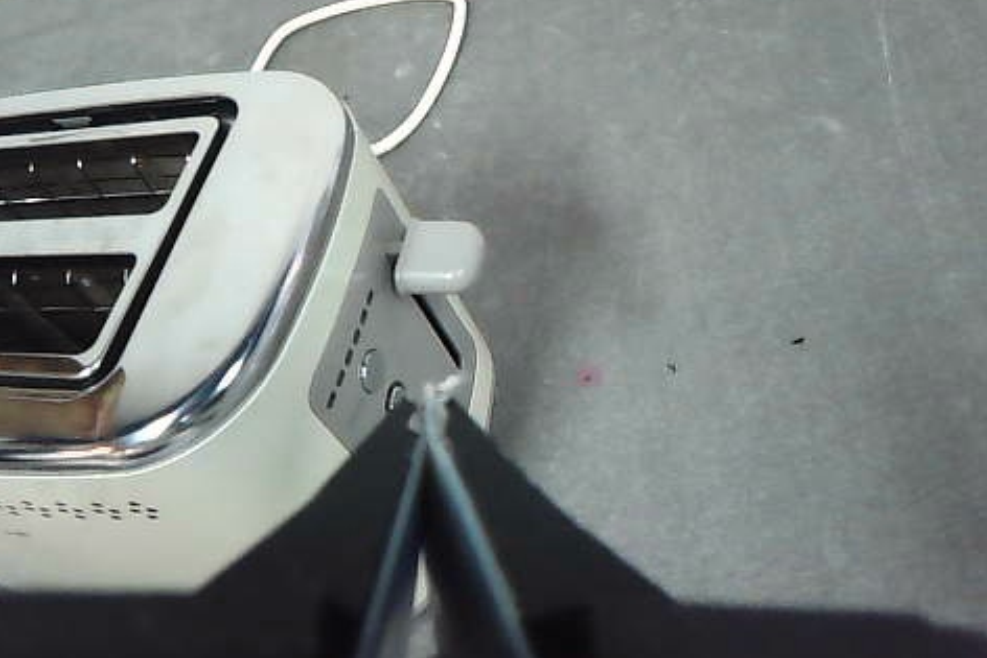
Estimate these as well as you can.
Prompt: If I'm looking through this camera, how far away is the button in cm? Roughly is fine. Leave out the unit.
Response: 30

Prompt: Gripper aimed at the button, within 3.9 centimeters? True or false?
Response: False

